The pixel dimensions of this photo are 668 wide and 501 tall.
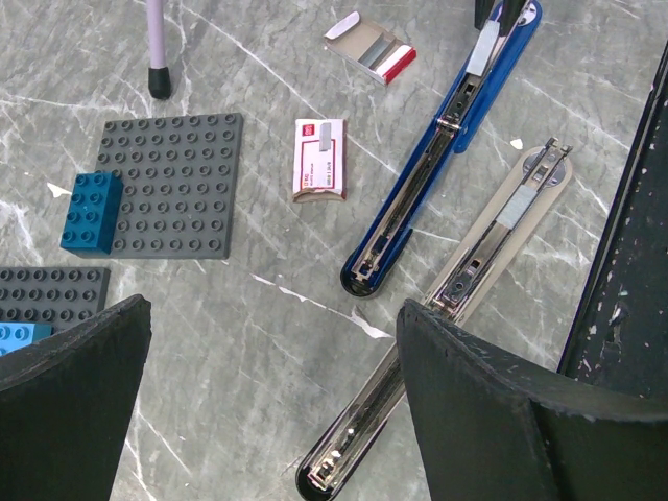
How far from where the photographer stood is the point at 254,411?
1.002 feet

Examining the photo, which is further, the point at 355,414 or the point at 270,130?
the point at 270,130

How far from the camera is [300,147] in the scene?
13.97 inches

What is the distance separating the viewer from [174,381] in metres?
0.316

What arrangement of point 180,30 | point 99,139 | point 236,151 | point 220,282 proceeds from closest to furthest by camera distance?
point 220,282 → point 236,151 → point 99,139 → point 180,30

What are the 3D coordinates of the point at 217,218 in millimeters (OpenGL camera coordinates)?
(-91, 25, -344)

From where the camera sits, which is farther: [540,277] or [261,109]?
[261,109]

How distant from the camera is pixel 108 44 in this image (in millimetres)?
431

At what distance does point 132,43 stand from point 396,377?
39.7 centimetres

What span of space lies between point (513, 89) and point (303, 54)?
0.177 m

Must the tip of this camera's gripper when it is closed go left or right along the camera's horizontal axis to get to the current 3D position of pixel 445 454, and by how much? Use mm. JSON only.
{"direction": "right", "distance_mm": 46}

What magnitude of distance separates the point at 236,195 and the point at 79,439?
0.281 metres

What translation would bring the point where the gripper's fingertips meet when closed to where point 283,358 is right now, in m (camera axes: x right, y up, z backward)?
(-0.016, -0.058, -0.168)

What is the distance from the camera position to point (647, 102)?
1.160ft

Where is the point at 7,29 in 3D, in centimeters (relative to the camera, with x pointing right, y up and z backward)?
(-35.4, 24.0, -45.4)

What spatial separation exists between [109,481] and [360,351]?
21.5 cm

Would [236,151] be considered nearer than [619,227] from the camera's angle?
No

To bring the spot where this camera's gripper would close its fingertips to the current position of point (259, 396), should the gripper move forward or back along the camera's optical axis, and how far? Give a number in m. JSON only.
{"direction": "forward", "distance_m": 0.160}

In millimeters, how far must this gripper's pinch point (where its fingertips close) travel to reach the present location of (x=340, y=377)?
176

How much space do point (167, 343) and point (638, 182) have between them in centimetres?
35.5

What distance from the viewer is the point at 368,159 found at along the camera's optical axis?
1.180 ft

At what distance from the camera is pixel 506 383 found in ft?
0.274

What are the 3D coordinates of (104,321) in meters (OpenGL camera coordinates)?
(-0.059, -0.019, -0.111)

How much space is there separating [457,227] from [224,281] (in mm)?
177

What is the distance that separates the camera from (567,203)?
333 mm

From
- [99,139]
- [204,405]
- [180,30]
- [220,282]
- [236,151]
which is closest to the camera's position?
[204,405]

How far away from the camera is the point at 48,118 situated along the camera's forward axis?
0.408m
